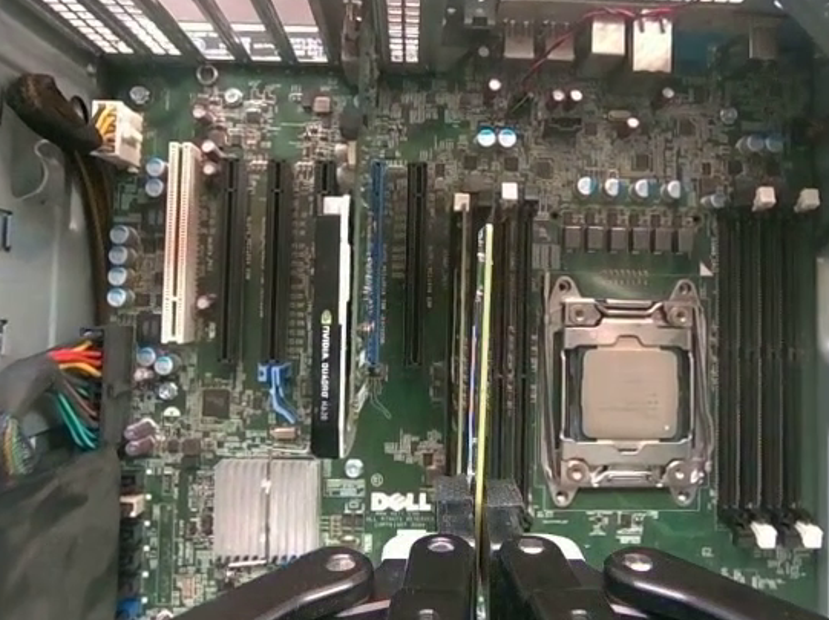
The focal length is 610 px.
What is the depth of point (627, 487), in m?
0.273
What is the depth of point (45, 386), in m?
0.211
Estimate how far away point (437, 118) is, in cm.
27.7
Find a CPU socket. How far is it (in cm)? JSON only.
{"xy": [627, 397], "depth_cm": 26.8}
